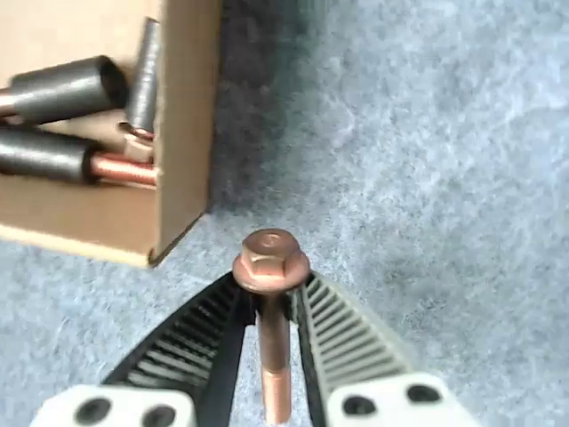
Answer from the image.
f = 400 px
direct distance the cardboard box near (183,134)–the surface at (529,333) (cm) = 15.1
the cardboard box near (183,134) range from camera (cm) = 11.7
nearer the camera, the surface at (220,380) or the surface at (555,125) = surface at (220,380)
more distant: the surface at (328,114) or the surface at (319,366) = surface at (328,114)
